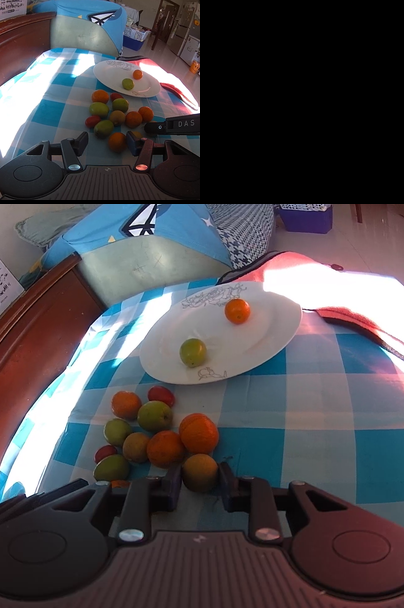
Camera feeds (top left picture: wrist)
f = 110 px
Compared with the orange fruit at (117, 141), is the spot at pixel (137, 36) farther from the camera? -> yes
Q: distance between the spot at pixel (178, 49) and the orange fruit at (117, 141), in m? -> roughly 3.314m
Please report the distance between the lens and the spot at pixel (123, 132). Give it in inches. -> It's about 7.7in away.
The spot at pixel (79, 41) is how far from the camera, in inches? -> Depth: 17.4in.
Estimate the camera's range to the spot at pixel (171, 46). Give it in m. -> 2.692m, roughly.
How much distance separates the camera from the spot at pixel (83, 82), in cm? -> It's 29.0cm away.
